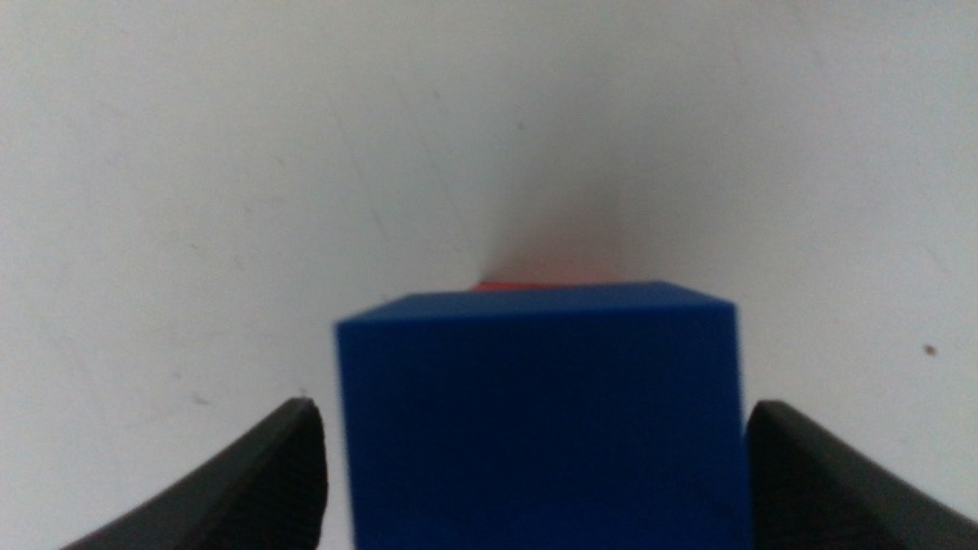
### Relative to the gripper, where exactly is the blue cube at (x=544, y=413): left/right, above/below, ahead/behind, in centimetres?
right: 0.4 centimeters; up: 0.9 centimeters; forward: 0.3 centimeters

